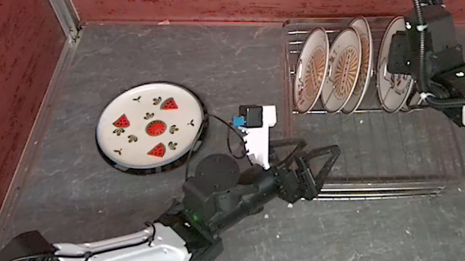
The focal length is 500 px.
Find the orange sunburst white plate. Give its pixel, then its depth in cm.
(310, 74), 109.3 cm
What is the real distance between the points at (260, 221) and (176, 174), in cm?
19.0
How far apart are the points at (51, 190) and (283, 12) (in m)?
0.65
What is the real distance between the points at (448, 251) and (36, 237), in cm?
68.3
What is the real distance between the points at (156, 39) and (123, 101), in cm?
23.1
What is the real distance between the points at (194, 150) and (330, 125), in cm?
28.4
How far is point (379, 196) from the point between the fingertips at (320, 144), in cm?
22.7
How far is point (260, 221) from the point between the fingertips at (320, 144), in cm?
23.1
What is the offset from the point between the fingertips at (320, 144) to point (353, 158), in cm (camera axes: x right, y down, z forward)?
8.0, 5.9, 22.1
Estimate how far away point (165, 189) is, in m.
0.96
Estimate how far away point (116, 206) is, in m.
0.94
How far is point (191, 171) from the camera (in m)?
0.99
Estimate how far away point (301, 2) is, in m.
1.23
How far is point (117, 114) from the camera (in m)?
1.03
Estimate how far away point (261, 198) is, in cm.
71.3
